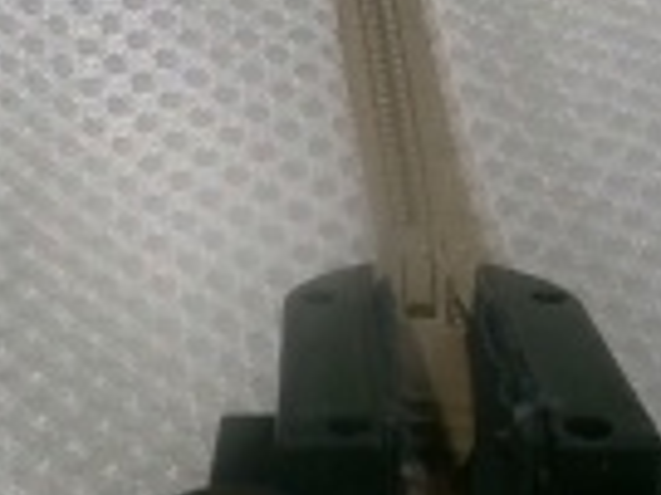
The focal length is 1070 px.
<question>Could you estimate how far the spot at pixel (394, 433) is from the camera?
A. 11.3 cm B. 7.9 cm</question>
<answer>B.</answer>
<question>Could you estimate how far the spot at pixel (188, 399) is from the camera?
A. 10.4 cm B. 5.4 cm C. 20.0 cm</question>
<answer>A.</answer>
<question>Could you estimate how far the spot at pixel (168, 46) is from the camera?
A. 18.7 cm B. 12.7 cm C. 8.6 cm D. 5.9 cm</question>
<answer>B.</answer>
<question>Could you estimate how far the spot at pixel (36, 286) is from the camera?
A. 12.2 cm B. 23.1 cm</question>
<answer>A.</answer>
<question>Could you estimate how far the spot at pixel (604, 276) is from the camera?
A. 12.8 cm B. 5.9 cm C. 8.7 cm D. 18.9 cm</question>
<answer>A.</answer>
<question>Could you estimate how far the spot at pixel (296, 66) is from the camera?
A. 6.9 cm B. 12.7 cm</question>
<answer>B.</answer>
